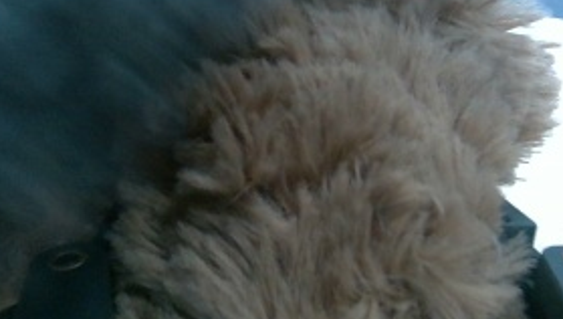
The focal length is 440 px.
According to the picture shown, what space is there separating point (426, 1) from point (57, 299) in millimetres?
78

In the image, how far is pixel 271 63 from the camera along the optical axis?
7.5 centimetres

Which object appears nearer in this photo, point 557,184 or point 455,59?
point 455,59

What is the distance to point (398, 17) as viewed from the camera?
0.257 feet

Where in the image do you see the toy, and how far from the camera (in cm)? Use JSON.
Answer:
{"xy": [338, 194], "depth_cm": 6.6}

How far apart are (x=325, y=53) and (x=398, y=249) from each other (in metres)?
0.034

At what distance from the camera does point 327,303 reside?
61 millimetres

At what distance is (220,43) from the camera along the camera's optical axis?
0.079m

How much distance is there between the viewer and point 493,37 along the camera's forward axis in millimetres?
77

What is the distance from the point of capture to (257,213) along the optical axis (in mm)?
65

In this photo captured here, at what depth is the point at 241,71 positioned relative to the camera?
7.4 cm

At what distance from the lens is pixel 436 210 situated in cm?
6.5

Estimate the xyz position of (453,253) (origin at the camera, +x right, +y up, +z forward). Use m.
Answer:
(0.025, -0.013, 0.064)

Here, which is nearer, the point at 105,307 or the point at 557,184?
the point at 105,307

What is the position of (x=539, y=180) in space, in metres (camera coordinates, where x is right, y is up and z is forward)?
(0.131, -0.011, 0.229)

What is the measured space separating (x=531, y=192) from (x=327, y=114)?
0.629 feet
